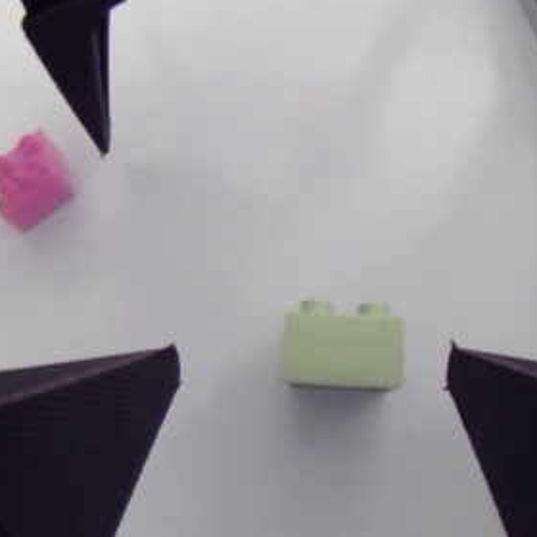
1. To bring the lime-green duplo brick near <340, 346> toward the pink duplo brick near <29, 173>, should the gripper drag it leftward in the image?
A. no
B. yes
B.
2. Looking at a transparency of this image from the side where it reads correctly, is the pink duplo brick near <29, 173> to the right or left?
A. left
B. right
A.
